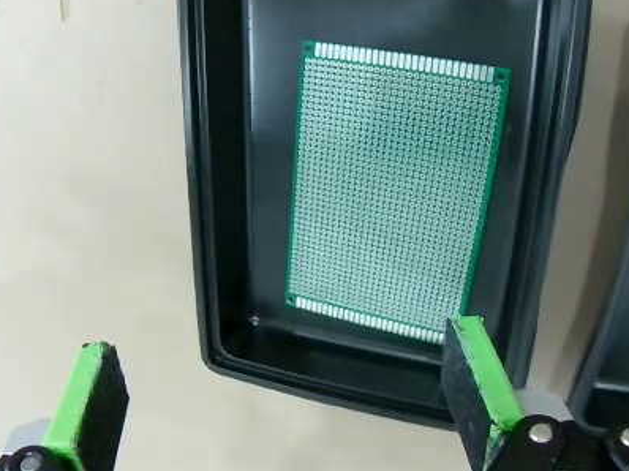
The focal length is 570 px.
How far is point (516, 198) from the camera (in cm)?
20.5
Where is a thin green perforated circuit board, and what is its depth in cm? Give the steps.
Pixel: (399, 130)
Opposite edges: (295, 178), (485, 208)
Size in the image = sqrt((485 - 295)^2 + (208 - 178)^2) = 192 px
Actual size: about 7.8 cm
Depth = focal length * actual size / size in the image = 570 * 7.8 / 192 = 23.2 cm
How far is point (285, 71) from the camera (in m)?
0.22
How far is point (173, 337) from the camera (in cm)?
29.6
